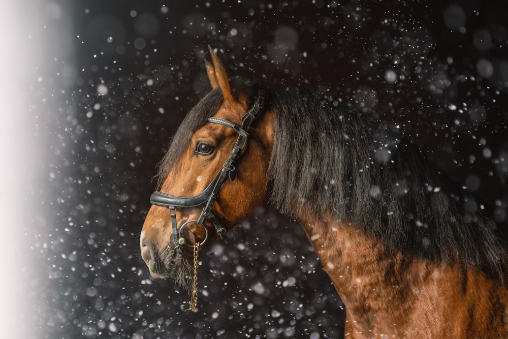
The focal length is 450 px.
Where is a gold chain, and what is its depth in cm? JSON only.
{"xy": [195, 281], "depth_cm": 128.4}
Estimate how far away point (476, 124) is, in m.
1.755
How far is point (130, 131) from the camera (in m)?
1.783
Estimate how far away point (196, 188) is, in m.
1.230
